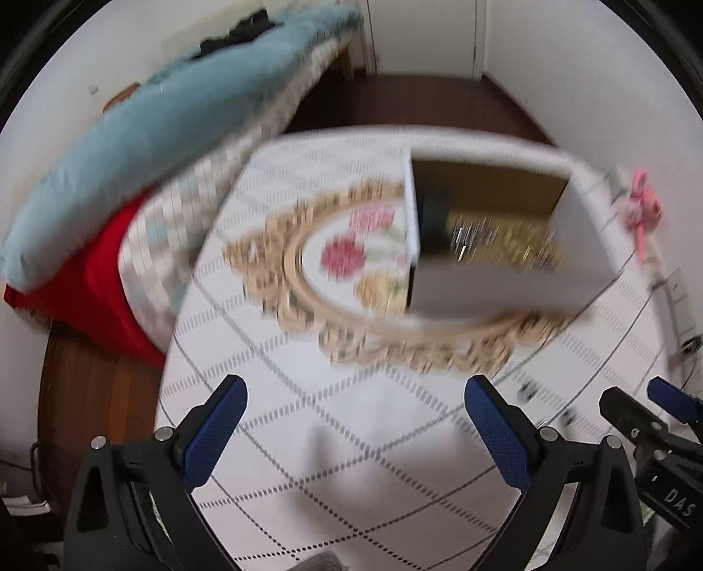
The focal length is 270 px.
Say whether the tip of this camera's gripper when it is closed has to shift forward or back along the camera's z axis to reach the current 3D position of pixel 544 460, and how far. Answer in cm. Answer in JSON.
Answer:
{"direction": "back", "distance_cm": 8.0}

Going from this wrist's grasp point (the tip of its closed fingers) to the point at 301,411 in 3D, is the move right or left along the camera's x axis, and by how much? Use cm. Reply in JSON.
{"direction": "left", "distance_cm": 3.9}

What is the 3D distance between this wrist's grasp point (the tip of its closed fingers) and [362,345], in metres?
0.075

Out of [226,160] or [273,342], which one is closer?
[273,342]

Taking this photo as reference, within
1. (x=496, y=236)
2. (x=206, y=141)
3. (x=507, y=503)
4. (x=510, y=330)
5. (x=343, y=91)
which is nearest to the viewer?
(x=507, y=503)

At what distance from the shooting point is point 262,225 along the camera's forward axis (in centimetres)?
27.8

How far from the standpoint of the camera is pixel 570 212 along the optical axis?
0.626 feet

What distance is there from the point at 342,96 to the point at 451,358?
1.765m

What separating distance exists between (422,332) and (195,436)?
173 mm

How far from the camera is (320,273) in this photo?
23.9cm

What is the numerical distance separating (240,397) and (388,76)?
7.347 feet

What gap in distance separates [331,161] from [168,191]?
23.9cm

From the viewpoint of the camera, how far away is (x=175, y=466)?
0.053 m

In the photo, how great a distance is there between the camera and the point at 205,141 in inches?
13.21

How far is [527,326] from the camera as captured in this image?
194 mm

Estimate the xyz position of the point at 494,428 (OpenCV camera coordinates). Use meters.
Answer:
(0.049, 0.046, 0.078)

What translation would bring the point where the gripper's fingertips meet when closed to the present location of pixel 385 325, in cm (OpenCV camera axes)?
(2.5, -1.4, 8.0)

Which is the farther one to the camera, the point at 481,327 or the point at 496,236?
the point at 496,236

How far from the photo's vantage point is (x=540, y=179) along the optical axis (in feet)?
0.640

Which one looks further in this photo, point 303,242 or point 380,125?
point 380,125

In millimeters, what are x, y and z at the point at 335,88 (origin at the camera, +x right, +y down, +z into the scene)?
(-134, -1461, 1450)

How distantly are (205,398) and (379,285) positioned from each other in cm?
18.2

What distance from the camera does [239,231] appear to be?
0.913 ft

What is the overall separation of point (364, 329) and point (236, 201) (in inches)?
9.33

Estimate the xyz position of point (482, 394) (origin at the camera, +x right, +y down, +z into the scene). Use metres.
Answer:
(0.049, 0.037, 0.090)

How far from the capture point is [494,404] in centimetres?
8.1

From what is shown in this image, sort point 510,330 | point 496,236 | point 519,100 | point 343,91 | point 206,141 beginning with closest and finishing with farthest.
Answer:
point 510,330
point 496,236
point 206,141
point 519,100
point 343,91
